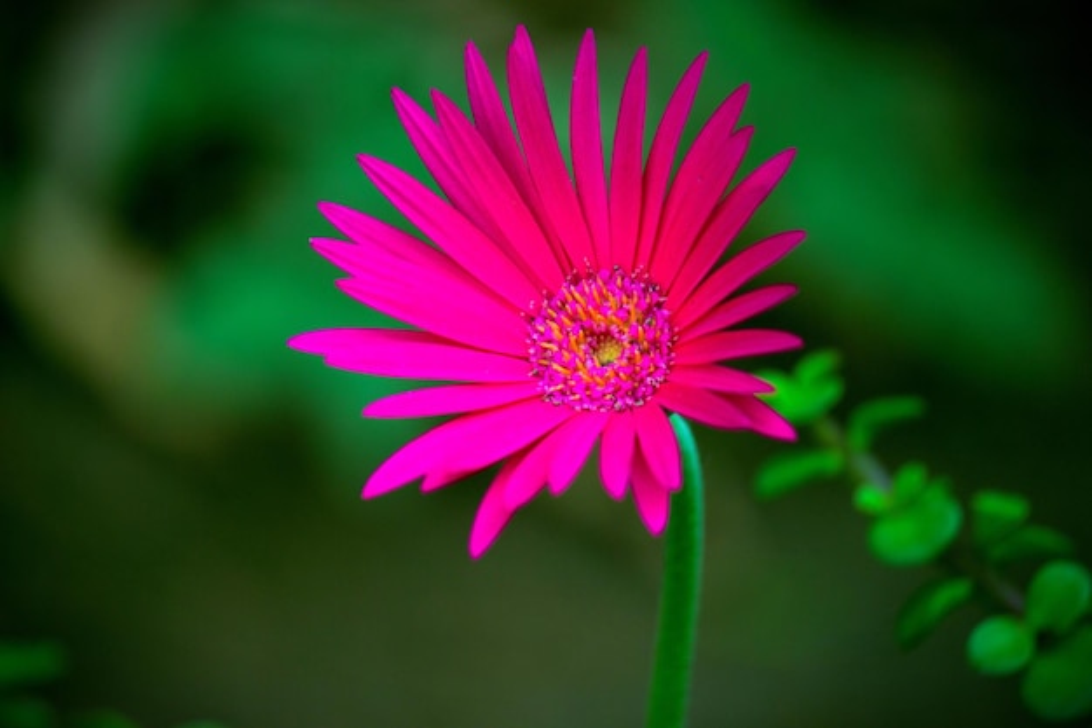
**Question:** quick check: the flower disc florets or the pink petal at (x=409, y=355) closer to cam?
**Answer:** the pink petal

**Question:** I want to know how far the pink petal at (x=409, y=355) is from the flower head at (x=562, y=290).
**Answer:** 3.5 centimetres

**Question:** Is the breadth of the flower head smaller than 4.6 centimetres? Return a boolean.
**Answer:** false

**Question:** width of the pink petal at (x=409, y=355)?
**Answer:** 0.7 centimetres

